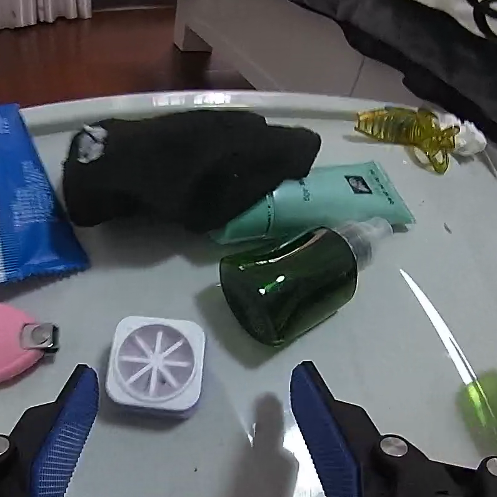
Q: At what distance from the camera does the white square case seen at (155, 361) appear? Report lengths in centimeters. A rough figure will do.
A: It's roughly 12 centimeters from the lens.
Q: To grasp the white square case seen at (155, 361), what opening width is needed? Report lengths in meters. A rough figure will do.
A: That'd be about 0.03 meters.
